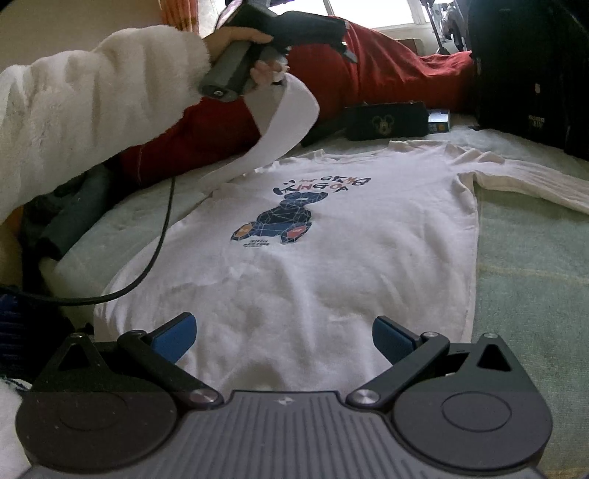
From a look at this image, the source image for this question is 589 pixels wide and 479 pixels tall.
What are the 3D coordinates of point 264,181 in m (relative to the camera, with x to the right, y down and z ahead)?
(-0.035, -0.127, 0.473)

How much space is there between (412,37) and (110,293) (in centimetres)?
252.1

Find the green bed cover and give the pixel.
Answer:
(530, 295)

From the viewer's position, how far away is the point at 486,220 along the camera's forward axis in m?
0.209

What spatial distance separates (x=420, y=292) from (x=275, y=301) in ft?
0.359

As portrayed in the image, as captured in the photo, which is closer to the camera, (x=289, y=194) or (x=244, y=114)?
(x=289, y=194)

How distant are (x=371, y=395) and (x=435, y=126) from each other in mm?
630

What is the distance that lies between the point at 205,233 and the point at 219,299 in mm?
159

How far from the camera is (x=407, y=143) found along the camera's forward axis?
0.416 m

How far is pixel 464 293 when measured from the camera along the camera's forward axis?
0.153 metres

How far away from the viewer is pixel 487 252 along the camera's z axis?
18.0 centimetres

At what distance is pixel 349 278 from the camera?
206 millimetres

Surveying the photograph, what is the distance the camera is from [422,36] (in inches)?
54.52

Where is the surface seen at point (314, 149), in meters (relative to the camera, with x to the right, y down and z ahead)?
(0.073, -0.250, 0.624)

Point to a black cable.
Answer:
[157,251]

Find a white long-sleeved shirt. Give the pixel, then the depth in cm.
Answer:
(331, 280), 21.0 cm

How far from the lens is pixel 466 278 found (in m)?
0.160

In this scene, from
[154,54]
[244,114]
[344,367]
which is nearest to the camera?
[344,367]

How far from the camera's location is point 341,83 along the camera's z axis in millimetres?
713

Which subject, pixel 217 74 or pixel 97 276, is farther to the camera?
pixel 97 276
